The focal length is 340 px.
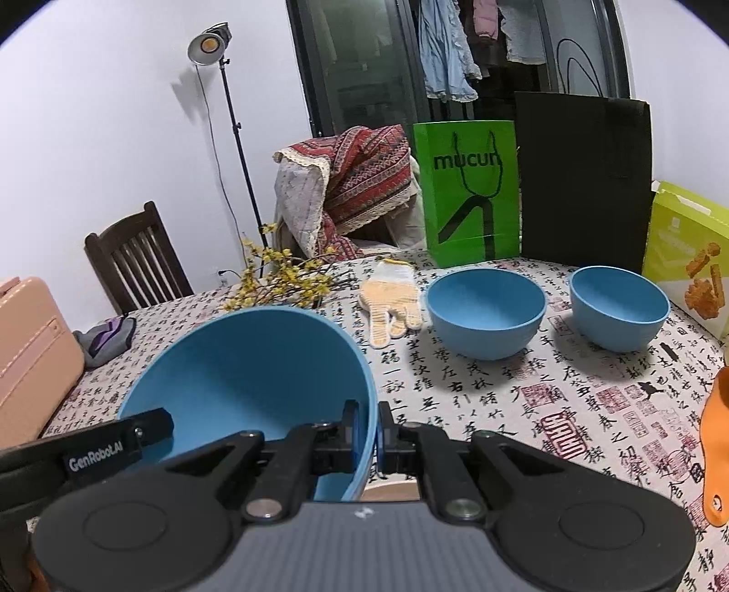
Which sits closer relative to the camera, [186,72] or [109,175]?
[109,175]

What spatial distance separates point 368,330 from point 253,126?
158.7 cm

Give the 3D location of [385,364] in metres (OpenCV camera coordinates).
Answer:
(0.025, 0.045, 0.421)

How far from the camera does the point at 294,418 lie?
202 millimetres

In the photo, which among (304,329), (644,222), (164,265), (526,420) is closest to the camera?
(304,329)

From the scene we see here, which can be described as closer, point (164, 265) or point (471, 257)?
point (471, 257)

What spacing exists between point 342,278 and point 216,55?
1418 millimetres

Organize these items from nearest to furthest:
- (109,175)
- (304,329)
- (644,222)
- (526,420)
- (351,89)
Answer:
(304,329) → (526,420) → (644,222) → (109,175) → (351,89)

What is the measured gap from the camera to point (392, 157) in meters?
1.033

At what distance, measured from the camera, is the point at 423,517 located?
0.178ft

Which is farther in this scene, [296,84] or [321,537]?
[296,84]

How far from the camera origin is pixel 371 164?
3.381 ft

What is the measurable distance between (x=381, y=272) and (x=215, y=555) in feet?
1.876

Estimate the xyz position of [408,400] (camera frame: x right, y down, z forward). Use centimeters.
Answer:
(4.6, 7.9, 36.6)

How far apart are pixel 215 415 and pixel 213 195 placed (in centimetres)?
183.6

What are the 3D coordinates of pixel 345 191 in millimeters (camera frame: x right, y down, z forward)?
(-68, -454, 1056)

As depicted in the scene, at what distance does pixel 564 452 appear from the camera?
26.6 centimetres

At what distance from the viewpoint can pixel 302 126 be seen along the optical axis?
1629 millimetres

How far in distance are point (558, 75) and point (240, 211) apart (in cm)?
224.2

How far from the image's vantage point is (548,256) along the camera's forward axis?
22.93 inches

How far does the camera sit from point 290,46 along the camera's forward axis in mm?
1352

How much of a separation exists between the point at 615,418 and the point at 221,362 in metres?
0.370

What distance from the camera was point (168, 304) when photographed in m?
0.728
